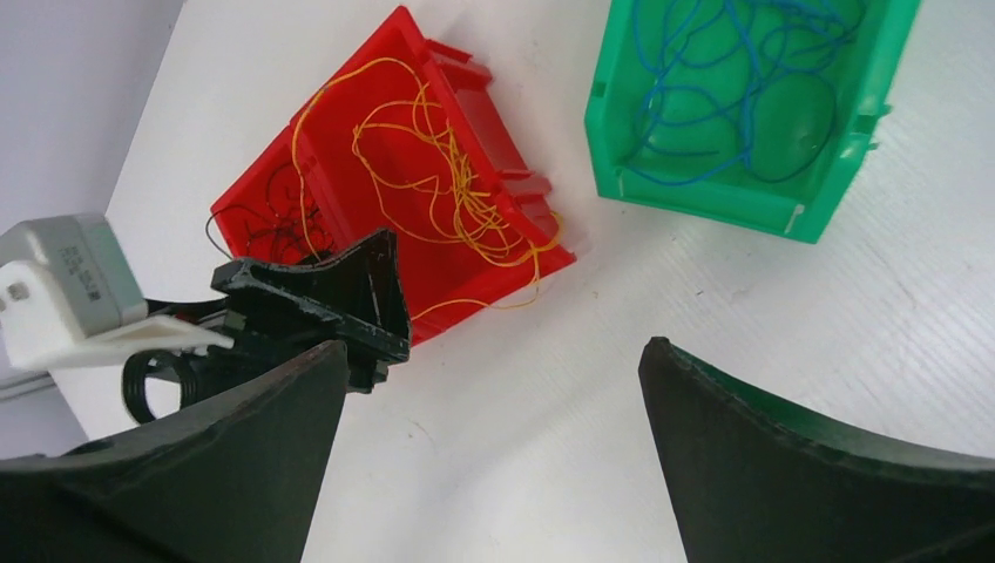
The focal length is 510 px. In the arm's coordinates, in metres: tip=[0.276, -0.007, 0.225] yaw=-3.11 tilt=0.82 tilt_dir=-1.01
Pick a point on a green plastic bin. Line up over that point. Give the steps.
Green plastic bin: pixel (817, 114)
Going straight down, the gripper lands at: (652, 257)
Gap right in the picture ≈ 0.084 m
Gap up in the picture ≈ 0.082 m
Picture right, in the arm's axes = (cos(yaw), sin(yaw)) = (cos(-3.11), sin(-3.11)) = (-1.000, -0.032)
Picture up, in the arm's axes = (-sin(yaw), cos(yaw)) = (0.032, -1.000)
Move = gap right × picture right + gap up × picture up = 0.084 × (-1.000, -0.032) + 0.082 × (0.032, -1.000) = (-0.081, -0.085) m
Target = tip + move = (0.276, -0.007) + (-0.081, -0.085) = (0.195, -0.092) m
Distance to move = √((-0.081)² + (-0.085)²) = 0.117 m
Already lined up (within 0.02 m)? 0.117 ≥ 0.02, so no
